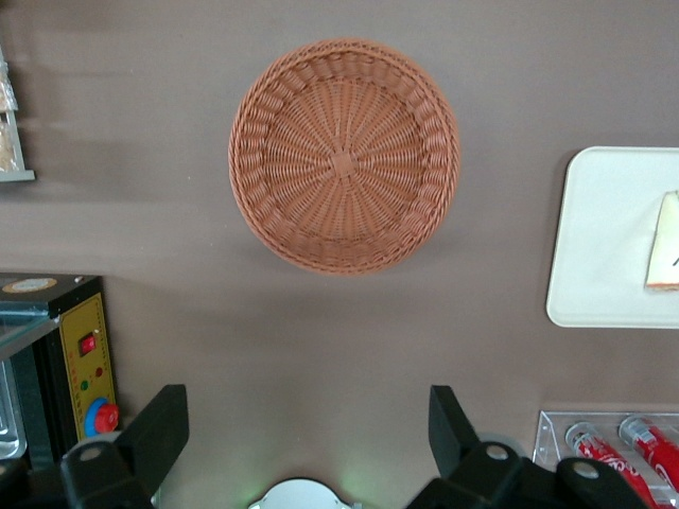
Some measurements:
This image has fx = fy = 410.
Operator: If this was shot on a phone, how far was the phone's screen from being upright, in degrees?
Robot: 76
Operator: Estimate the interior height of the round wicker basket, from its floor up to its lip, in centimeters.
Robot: 4.6
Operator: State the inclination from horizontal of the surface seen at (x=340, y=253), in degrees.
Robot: 50
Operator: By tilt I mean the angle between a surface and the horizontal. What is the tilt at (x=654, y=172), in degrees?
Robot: 0
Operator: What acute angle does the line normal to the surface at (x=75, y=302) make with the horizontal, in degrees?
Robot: 1
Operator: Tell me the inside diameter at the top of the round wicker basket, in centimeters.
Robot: 27.6
